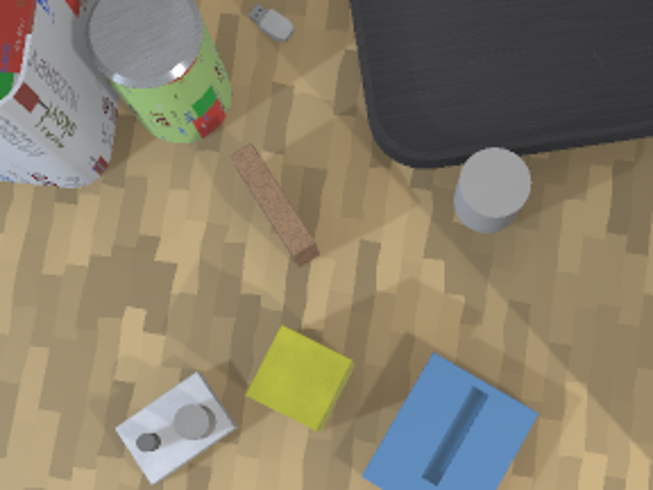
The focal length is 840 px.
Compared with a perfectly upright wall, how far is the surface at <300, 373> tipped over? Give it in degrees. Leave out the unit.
90

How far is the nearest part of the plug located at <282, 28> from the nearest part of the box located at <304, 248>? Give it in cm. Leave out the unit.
9

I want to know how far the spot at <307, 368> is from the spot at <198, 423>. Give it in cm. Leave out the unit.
8

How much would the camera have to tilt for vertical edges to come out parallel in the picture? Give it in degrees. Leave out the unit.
77

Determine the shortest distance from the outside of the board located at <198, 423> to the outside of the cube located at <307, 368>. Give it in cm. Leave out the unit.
2

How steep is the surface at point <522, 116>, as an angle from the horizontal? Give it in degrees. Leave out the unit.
0

